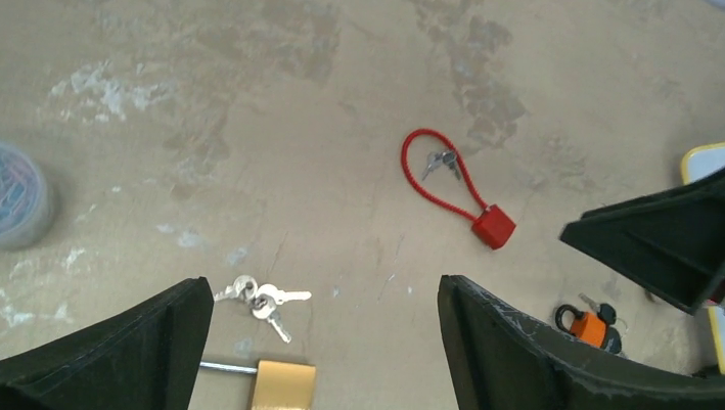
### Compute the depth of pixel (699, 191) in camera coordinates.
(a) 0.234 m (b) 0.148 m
a

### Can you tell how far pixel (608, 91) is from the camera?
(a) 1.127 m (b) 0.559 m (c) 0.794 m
b

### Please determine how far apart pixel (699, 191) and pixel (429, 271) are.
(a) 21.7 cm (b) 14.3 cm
a

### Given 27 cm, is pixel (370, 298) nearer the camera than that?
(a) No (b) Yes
a

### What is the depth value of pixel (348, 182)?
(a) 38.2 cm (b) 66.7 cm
a

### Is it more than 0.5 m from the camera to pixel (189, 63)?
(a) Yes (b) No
b

